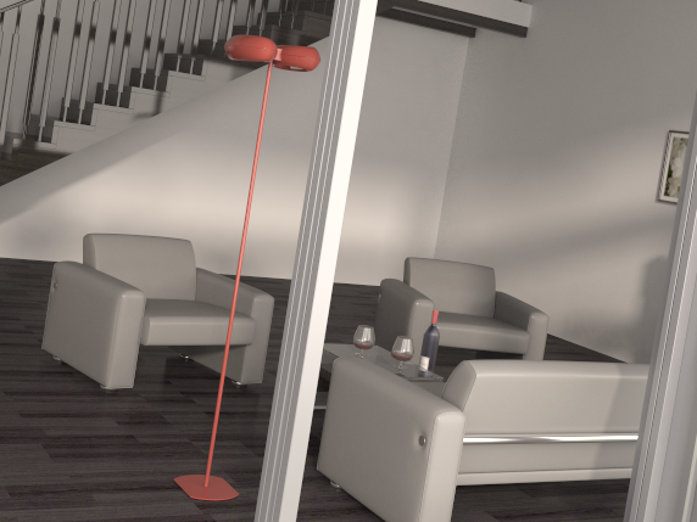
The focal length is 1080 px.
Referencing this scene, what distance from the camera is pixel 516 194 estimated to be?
33.5 feet

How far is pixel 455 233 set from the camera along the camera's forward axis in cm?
1107

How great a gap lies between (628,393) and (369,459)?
1.10m

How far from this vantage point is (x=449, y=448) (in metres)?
4.01

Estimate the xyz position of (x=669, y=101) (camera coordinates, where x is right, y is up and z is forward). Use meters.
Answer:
(2.60, 1.29, 8.54)

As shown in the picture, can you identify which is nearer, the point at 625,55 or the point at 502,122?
the point at 625,55

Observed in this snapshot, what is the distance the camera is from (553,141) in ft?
32.1

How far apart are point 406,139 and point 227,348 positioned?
692 centimetres

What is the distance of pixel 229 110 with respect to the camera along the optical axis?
10.0 metres

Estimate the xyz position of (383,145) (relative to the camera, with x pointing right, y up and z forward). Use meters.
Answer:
(0.35, 1.17, 10.86)

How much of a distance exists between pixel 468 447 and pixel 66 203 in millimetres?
6168

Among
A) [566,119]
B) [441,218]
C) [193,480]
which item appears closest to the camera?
[193,480]

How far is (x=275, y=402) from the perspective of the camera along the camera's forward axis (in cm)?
325

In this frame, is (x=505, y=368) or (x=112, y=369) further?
(x=112, y=369)

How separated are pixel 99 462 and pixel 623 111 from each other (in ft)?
19.6

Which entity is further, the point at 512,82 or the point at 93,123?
the point at 512,82

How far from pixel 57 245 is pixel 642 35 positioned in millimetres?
5320

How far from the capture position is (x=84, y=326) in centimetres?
575

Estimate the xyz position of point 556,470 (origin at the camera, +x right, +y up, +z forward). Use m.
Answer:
(0.86, -0.86, 4.48)

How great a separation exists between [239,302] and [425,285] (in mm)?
1742

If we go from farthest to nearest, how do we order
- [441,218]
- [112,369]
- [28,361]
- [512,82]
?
[441,218] → [512,82] → [28,361] → [112,369]

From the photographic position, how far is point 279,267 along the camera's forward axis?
34.6 ft

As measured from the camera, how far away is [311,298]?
3.11 metres
